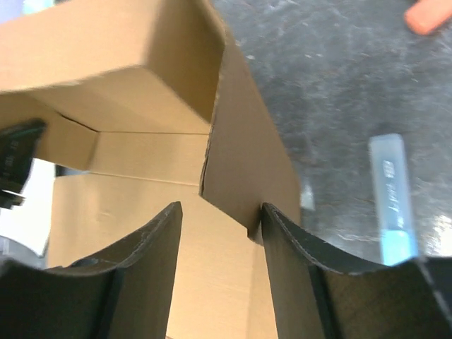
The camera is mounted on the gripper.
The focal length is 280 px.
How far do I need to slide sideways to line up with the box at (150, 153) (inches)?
4 inches to the left
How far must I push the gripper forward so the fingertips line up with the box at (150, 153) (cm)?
16 centimetres
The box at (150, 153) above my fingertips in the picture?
yes
